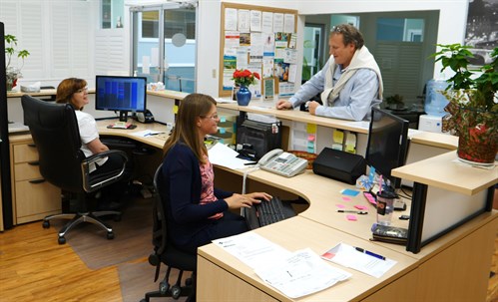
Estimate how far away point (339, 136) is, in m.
2.949
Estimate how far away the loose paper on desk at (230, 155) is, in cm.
315.2
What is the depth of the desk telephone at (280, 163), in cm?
293.8
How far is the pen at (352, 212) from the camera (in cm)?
226.6
